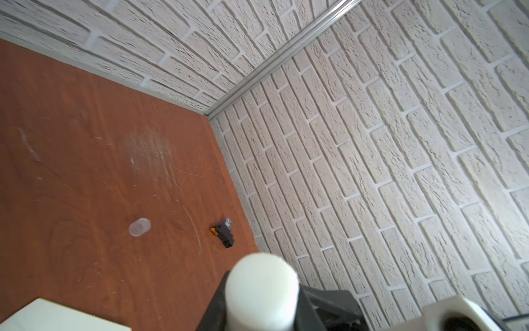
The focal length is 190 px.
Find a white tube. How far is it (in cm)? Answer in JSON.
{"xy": [261, 282], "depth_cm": 5.9}
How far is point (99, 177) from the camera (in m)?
0.336
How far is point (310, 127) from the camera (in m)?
0.627
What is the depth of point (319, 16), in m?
0.584
